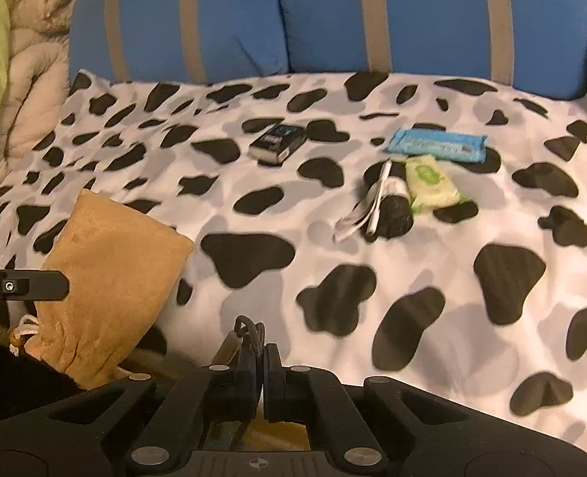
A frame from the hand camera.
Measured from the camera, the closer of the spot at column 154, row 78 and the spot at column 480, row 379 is the spot at column 480, row 379.
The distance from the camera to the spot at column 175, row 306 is 344 mm.
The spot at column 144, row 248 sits 230 mm from the camera.
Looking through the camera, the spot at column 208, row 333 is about 324 mm away.
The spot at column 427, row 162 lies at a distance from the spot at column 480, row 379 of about 251 mm.
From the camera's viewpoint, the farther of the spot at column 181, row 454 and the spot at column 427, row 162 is the spot at column 427, row 162.
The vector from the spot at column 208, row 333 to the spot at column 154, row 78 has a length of 678 mm.
